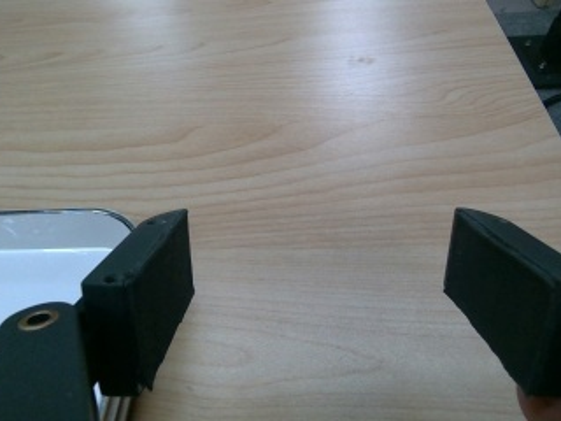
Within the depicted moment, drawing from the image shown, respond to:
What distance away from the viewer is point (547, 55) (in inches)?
48.79

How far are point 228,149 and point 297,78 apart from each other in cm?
7.5

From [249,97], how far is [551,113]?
1.242 metres

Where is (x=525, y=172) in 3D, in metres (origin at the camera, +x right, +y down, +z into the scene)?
(0.120, -0.018, 0.183)

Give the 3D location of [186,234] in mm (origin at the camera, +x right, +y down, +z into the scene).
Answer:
(-23, 6, 95)

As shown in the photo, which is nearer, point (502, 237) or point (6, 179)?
point (502, 237)

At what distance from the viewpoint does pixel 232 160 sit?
21.1 centimetres

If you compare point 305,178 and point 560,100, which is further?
point 560,100

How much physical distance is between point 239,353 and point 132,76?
0.708 ft

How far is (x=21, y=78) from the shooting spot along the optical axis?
288 millimetres

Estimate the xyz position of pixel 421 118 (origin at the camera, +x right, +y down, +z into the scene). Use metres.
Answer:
(0.080, -0.052, 0.214)

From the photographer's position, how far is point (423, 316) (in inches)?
5.78

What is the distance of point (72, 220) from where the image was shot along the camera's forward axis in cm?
16.5

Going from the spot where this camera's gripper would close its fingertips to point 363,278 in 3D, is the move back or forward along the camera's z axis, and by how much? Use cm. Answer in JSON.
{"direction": "forward", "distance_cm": 4.8}

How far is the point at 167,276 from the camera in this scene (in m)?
0.083

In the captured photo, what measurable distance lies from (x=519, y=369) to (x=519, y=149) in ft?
0.513

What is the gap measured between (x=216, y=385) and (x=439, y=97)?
195mm

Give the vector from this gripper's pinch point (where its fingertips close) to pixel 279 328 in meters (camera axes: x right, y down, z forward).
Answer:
(-0.012, 0.040, 0.038)

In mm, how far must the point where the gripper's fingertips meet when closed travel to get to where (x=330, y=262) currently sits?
57

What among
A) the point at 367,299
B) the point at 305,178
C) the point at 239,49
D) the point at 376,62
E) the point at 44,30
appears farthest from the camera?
the point at 44,30

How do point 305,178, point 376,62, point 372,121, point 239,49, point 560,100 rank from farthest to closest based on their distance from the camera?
point 560,100, point 239,49, point 376,62, point 372,121, point 305,178

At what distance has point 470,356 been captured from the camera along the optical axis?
136 mm

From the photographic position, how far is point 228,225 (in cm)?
18.4

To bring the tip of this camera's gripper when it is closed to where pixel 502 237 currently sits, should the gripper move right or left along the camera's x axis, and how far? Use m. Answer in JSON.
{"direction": "right", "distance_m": 0.035}

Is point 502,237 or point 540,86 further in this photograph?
point 540,86

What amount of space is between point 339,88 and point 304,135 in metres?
0.048

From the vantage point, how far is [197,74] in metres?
0.265
